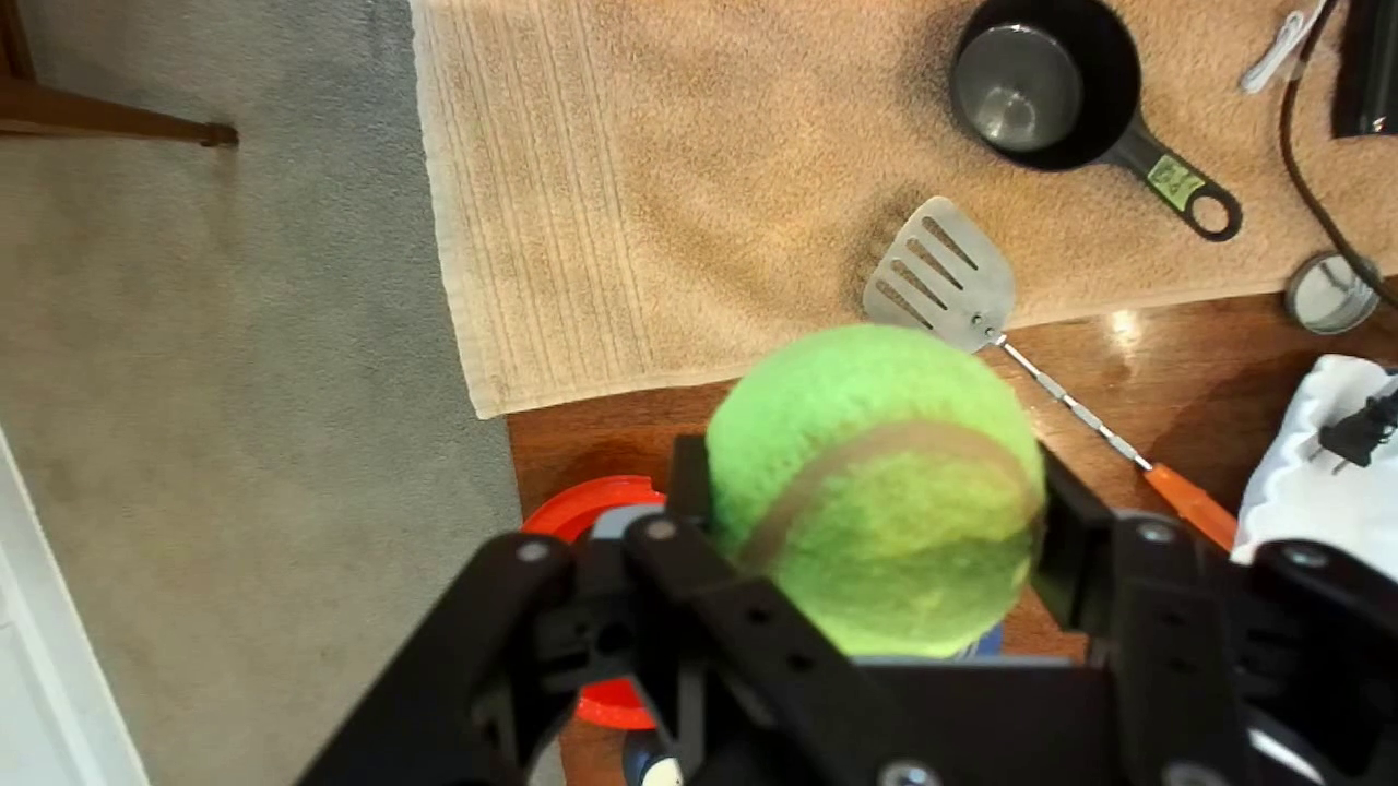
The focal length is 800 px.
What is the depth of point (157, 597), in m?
1.405
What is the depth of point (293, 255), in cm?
126.6
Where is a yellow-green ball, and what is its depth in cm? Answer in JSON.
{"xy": [875, 492], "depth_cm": 13.5}
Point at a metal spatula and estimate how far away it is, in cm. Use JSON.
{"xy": [946, 273], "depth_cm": 42.1}
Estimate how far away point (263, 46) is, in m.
1.196
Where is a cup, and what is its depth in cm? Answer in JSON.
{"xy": [1049, 81], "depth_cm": 41.0}
